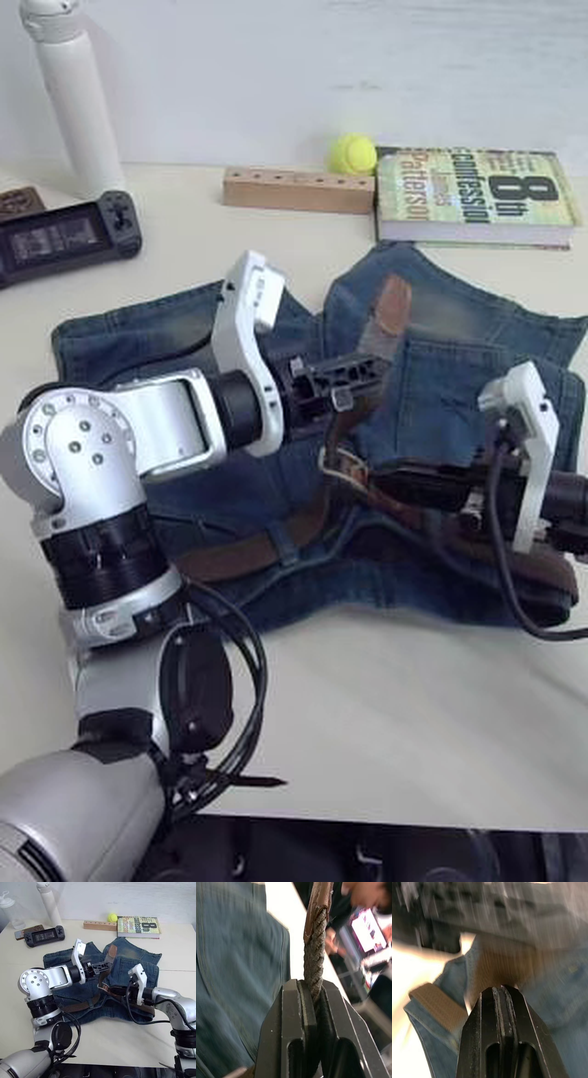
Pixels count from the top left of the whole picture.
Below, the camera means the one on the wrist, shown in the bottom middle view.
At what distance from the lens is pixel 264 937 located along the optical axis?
0.278 m

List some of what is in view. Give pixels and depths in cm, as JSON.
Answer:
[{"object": "woven strap", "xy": [314, 943], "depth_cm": 7.6}, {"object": "person", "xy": [376, 893], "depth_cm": 83.6}]

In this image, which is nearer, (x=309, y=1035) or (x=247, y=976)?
(x=309, y=1035)

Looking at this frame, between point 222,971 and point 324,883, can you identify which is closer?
point 324,883

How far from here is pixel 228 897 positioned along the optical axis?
238 millimetres

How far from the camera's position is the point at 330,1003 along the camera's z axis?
0.066 metres

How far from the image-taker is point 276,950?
0.298m

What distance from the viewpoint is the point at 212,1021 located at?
159mm

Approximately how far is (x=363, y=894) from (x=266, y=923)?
0.751 m

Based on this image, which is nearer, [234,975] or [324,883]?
[324,883]

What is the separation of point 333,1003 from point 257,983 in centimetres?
17.6

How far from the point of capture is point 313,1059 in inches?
2.55

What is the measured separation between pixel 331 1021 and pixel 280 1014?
18 millimetres

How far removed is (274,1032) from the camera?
60 mm

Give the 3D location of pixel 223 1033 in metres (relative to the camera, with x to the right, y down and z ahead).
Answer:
(-0.065, 0.049, 0.162)

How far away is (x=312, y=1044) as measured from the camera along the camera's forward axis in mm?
63

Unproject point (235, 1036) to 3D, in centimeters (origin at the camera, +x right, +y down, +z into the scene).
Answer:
(-5.6, 5.4, 17.0)

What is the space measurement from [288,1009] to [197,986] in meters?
0.131
